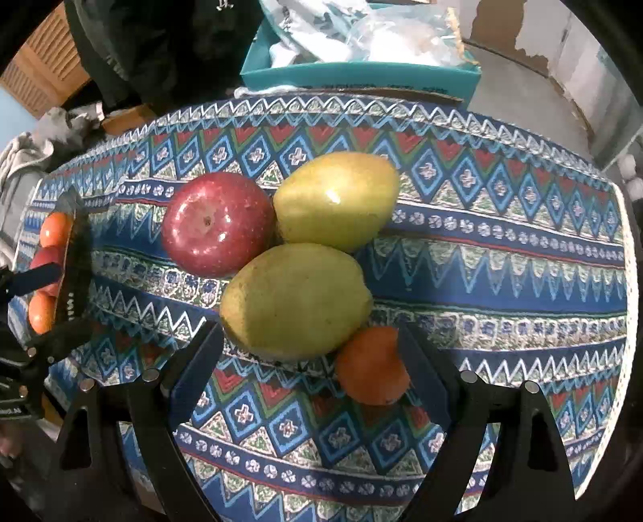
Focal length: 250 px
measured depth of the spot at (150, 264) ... 0.182 meters
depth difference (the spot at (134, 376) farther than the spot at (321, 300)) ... 0.041 meters
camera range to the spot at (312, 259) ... 0.116 meters
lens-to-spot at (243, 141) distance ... 0.200 meters
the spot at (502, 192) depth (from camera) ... 0.158 meters
